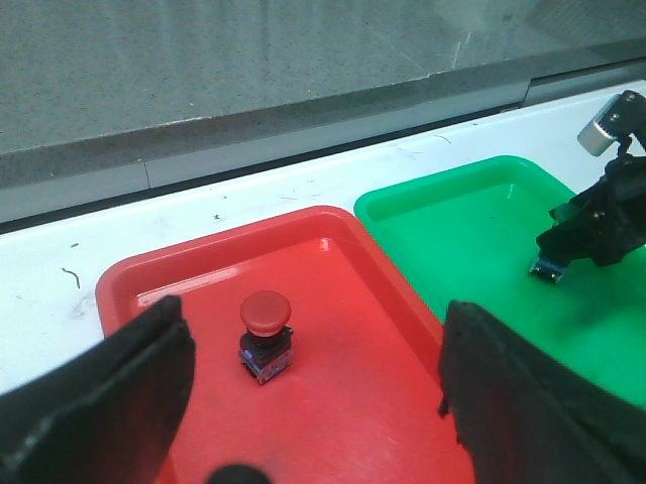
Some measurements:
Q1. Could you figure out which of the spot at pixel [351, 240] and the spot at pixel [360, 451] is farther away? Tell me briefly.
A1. Farther: the spot at pixel [351, 240]

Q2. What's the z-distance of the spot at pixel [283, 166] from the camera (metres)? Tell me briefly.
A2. About 0.658 meters from the camera.

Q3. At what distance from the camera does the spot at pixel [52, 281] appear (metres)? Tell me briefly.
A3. 0.479 meters or so.

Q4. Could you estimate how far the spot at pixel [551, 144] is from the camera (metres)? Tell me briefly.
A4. 0.718 meters, roughly.

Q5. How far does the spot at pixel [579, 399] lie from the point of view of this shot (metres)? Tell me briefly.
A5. About 0.073 meters from the camera.

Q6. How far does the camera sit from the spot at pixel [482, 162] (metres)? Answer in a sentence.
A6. I'd say 0.624 meters.

